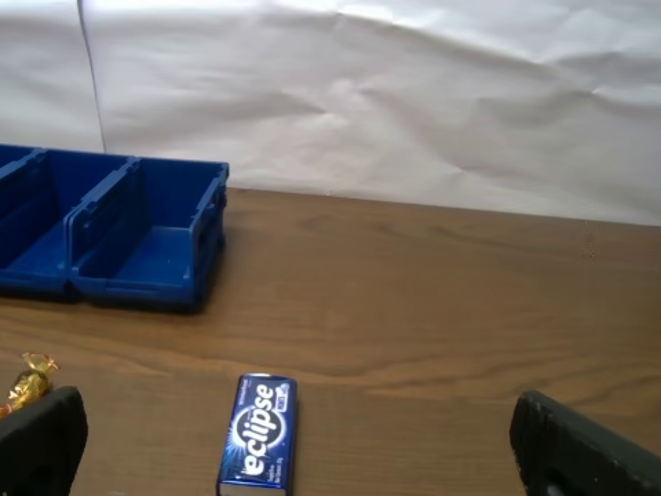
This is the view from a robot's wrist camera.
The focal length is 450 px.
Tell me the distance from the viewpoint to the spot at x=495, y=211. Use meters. 0.638 m.
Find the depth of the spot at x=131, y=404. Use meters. 0.290 m.
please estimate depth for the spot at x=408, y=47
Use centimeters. 52.6 cm.
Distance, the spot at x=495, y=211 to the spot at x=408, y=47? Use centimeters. 25.3 cm.
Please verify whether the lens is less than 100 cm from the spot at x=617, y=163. Yes.
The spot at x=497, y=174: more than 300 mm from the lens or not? Yes.
